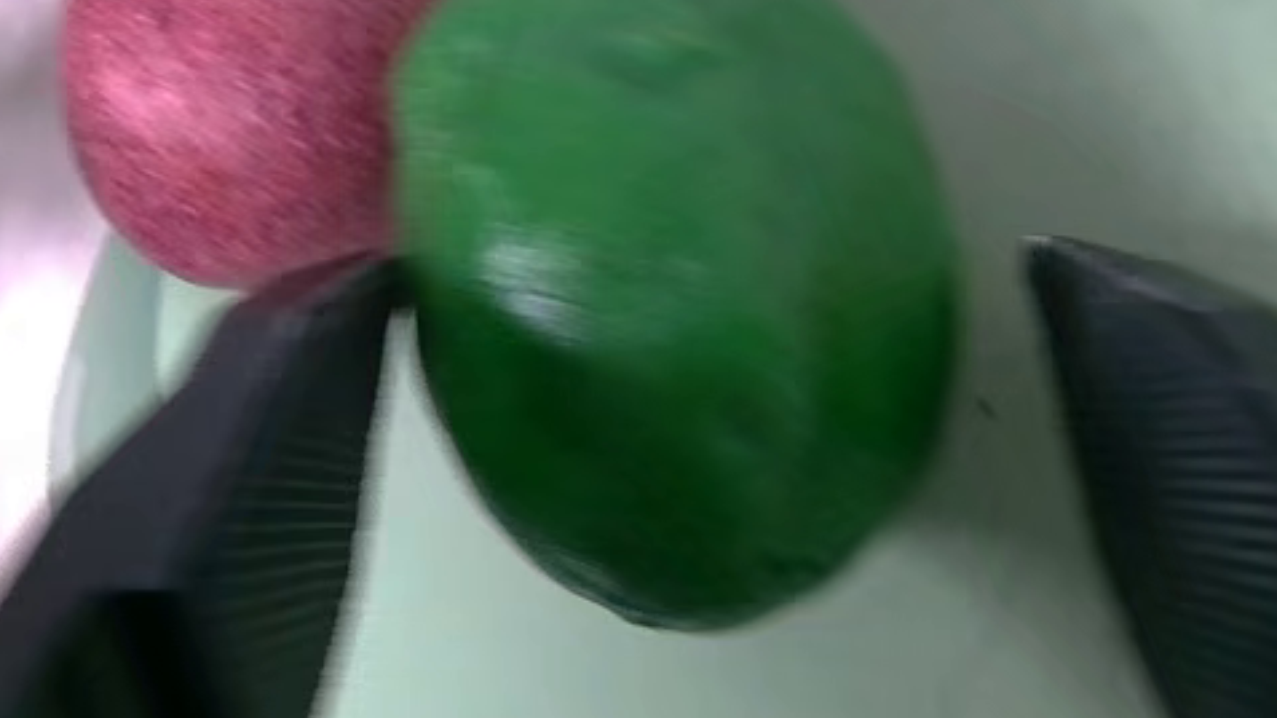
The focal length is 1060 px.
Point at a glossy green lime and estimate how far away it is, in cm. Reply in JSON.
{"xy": [673, 229], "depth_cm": 7.8}
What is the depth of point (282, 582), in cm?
7.0
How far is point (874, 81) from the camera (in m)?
0.091
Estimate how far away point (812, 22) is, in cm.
9.1
